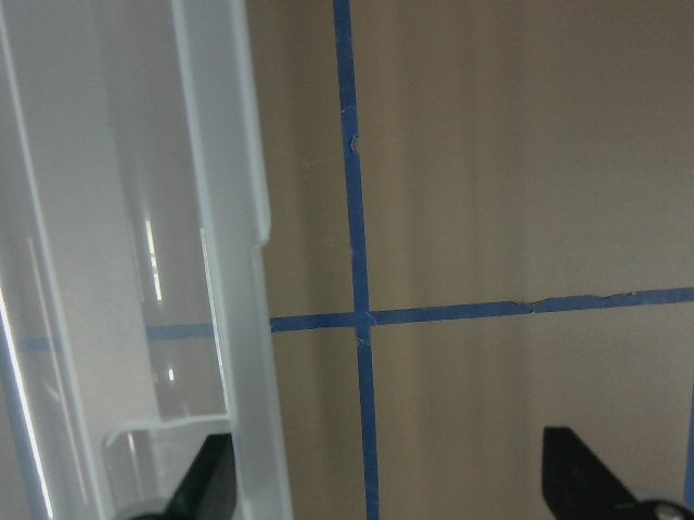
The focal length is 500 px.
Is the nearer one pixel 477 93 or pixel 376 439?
pixel 477 93

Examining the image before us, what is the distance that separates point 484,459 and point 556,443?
0.829 feet

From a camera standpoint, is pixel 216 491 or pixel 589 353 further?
pixel 589 353

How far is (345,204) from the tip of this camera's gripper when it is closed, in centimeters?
19.0

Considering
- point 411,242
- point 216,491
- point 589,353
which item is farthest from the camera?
point 589,353

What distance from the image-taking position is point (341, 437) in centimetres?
35.7

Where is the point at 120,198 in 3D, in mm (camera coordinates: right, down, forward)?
(-144, -39, 318)

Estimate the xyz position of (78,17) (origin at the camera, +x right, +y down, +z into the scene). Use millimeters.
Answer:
(-159, -143, 295)

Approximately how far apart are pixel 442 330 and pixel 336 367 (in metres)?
0.077

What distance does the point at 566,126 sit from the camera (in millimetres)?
320

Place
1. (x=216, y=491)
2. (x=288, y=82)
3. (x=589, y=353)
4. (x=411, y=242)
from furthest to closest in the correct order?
(x=589, y=353)
(x=411, y=242)
(x=288, y=82)
(x=216, y=491)

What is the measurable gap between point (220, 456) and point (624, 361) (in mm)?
319

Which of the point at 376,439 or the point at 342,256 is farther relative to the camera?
the point at 376,439

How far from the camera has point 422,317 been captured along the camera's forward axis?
34.2cm

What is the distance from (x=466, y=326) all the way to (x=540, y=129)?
0.450 feet

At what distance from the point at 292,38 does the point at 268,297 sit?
0.162 m

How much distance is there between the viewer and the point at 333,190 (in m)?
0.322

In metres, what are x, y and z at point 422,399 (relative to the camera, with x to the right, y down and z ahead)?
(0.051, 0.098, 0.354)

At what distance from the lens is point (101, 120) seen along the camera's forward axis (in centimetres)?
30.8

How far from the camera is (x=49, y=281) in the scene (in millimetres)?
326

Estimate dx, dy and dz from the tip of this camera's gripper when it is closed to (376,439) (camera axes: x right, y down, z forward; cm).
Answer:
(0.8, 7.0, 19.9)

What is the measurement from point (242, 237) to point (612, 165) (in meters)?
0.244

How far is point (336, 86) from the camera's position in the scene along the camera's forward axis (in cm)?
30.9

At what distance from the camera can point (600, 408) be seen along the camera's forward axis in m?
0.362

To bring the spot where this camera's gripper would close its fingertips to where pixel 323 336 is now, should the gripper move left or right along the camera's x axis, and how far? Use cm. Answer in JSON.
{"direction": "left", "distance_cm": 2.9}

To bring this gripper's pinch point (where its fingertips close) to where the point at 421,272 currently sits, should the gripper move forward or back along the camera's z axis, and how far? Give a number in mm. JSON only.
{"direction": "forward", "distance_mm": 175}

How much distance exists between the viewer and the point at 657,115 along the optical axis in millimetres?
321
